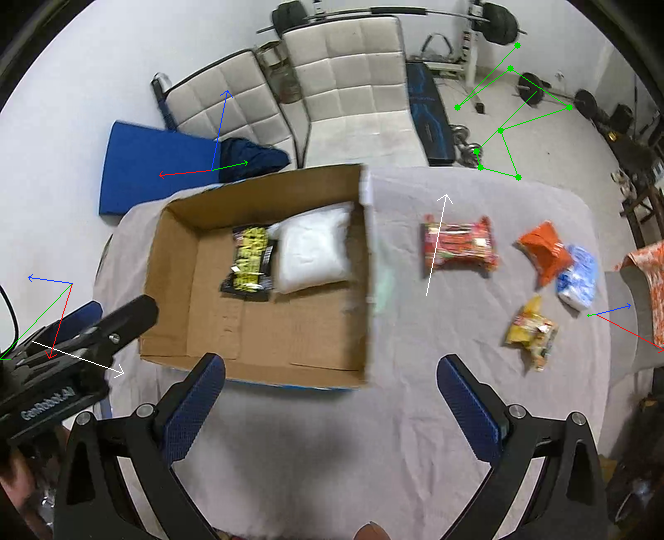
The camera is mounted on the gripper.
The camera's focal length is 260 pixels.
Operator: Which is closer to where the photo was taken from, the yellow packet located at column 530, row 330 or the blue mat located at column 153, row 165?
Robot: the yellow packet
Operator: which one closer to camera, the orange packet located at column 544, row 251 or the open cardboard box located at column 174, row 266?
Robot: the orange packet
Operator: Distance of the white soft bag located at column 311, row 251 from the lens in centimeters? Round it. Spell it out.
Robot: thirty-one centimetres
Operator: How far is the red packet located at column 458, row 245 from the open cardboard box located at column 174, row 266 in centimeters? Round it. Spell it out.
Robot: forty-four centimetres
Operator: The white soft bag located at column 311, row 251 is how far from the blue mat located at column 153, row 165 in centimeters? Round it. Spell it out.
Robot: sixty-six centimetres
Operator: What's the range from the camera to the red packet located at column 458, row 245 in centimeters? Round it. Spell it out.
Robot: thirty-one centimetres
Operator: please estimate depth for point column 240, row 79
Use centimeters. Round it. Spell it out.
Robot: sixty-one centimetres
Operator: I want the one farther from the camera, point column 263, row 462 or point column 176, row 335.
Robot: point column 176, row 335
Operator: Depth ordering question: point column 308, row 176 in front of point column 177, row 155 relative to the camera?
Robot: yes
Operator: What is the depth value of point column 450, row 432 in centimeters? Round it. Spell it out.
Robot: twenty-seven centimetres
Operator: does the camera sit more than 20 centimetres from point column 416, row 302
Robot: yes
